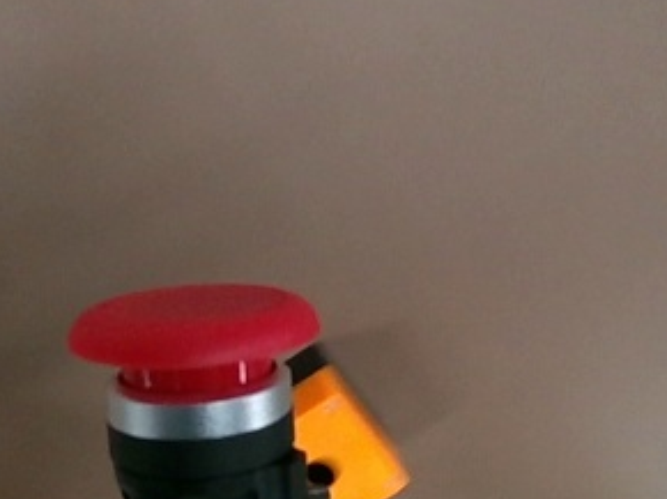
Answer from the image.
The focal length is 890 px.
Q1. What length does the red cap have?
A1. About 4 cm.

